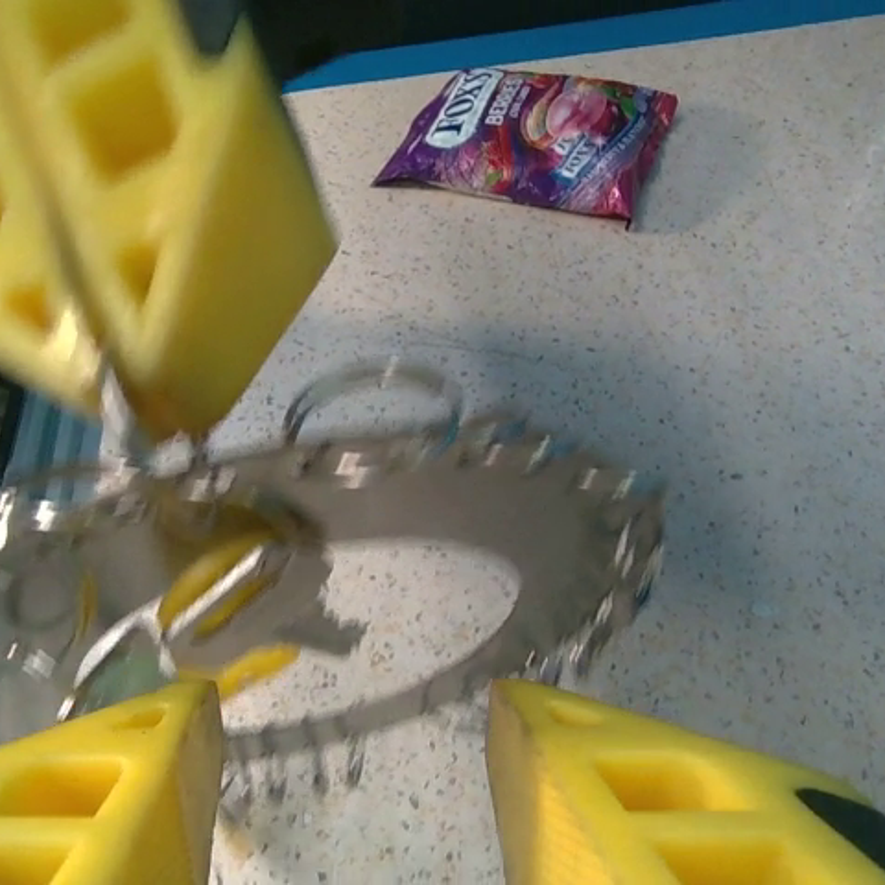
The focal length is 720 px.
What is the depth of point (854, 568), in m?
0.290
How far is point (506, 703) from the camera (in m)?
0.083
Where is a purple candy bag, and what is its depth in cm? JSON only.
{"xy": [519, 137], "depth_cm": 44.4}
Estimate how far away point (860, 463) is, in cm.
31.8
